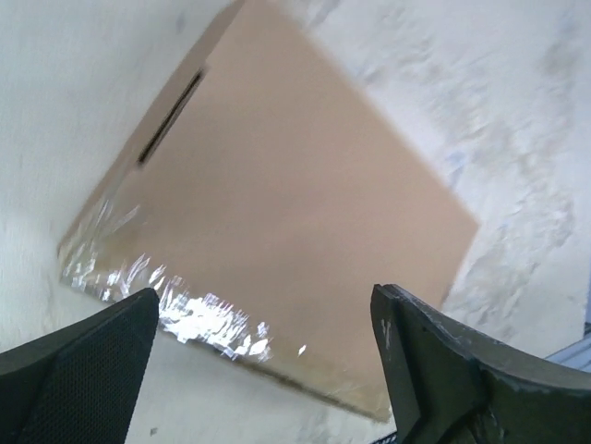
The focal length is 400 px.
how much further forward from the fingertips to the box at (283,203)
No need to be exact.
To be level with the box, the gripper must still advance 9 cm.
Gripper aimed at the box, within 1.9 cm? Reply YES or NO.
NO
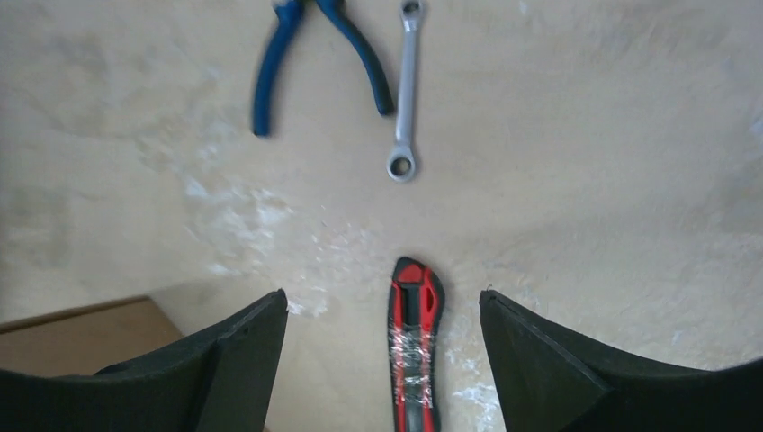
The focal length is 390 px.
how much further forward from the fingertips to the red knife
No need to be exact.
To be level with the red knife, the gripper must still advance 4 cm.
